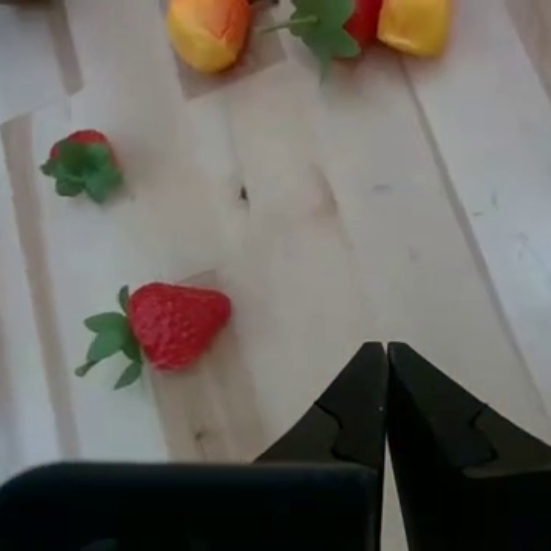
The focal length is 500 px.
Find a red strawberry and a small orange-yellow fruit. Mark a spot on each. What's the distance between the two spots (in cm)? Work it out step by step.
Red strawberry: at (173, 322), depth ≈ 16.7 cm
Small orange-yellow fruit: at (207, 23), depth ≈ 18.6 cm
Gap in the image plane ≈ 11.1 cm
Depth gap = 18.6 - 16.7 = 1.9 cm
Total distance = sqrt(gap in the image plane^2 + depth gap^2) = sqrt(11.1^2 + 1.9^2) = 11.3 cm
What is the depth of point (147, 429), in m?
0.188
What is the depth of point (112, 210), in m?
0.207
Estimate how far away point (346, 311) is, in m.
0.183
